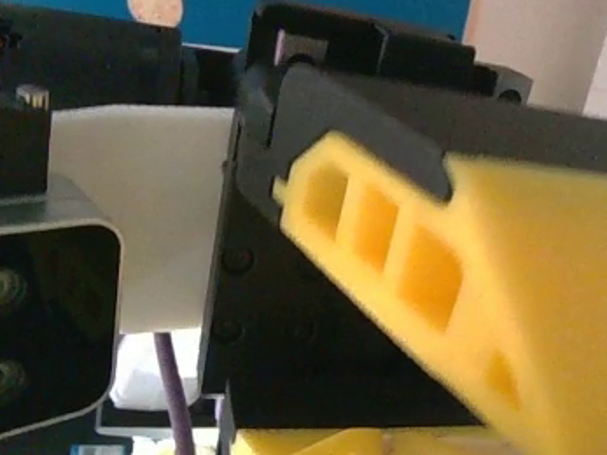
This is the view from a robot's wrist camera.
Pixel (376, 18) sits 13.5 cm from the camera.
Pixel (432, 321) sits 8.2 cm from the camera.
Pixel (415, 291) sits 8.4 cm from the camera.
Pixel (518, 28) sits 69.9 cm from the camera.
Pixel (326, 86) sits 9.7 cm from the camera.
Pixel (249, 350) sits 14.2 cm from the camera.
